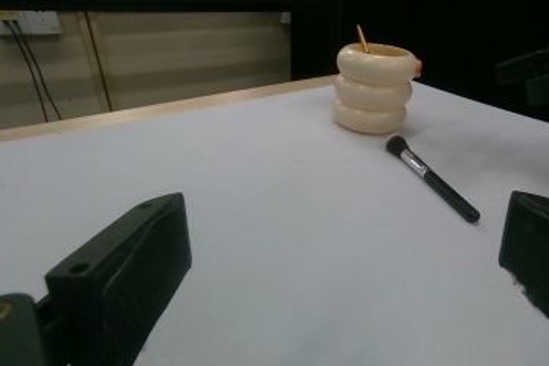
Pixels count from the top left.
depth at the cream ringed holder - 0.40 meters
depth at the black-handled makeup brush - 0.33 meters
the cream ringed holder grip opening - 0.09 meters
